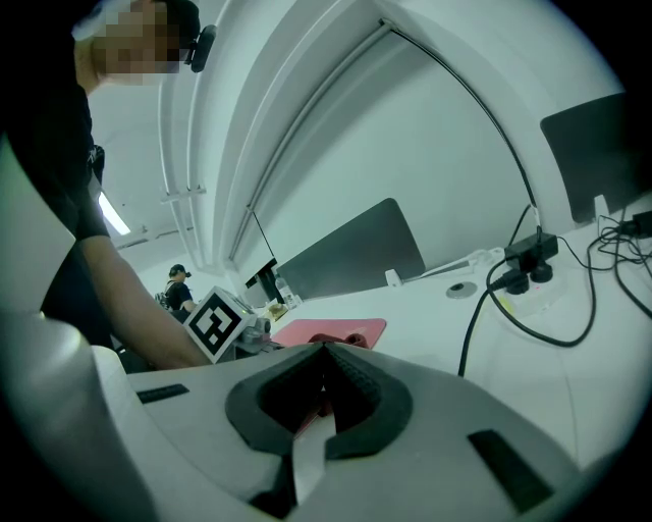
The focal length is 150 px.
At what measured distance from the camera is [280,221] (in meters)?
1.220

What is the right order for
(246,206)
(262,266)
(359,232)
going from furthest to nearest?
(262,266) → (246,206) → (359,232)

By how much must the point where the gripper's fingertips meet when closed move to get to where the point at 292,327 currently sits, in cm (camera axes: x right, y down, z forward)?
(-12.1, 19.1, 44.8)

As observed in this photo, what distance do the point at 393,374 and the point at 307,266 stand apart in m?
0.676

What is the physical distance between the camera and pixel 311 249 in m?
0.661

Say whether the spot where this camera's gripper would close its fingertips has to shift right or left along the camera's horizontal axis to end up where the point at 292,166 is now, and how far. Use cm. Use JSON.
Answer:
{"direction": "left", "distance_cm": 21.7}

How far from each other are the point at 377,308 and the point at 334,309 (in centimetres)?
18.8

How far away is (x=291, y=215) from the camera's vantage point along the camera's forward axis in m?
1.100

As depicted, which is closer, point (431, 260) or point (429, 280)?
point (429, 280)

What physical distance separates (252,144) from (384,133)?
2.711 feet

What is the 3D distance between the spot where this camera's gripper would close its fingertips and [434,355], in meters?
0.186

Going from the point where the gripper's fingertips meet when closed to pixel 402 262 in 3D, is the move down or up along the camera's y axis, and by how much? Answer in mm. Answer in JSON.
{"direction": "up", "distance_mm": 56}

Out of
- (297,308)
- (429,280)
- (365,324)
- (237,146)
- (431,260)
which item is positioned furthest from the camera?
(237,146)

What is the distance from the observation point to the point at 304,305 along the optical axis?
0.802 metres

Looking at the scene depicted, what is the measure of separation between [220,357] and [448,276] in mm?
477

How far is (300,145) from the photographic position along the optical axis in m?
0.815

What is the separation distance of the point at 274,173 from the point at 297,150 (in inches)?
12.29

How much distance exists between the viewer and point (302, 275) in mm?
782

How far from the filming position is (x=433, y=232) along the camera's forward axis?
0.554 m

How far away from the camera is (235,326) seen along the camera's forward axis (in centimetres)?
14.3

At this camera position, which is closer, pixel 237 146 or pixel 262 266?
pixel 237 146

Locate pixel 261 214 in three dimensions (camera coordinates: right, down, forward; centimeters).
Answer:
(-63.4, -47.5, 139.8)

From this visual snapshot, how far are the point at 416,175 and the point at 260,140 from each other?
3.147 feet

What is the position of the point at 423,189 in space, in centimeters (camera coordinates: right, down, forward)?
(38.2, -29.4, 51.8)

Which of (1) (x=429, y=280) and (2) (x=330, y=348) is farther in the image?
(1) (x=429, y=280)

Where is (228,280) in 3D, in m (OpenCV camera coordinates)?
(-1.964, 0.349, 2.792)

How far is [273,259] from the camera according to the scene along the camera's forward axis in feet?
5.220
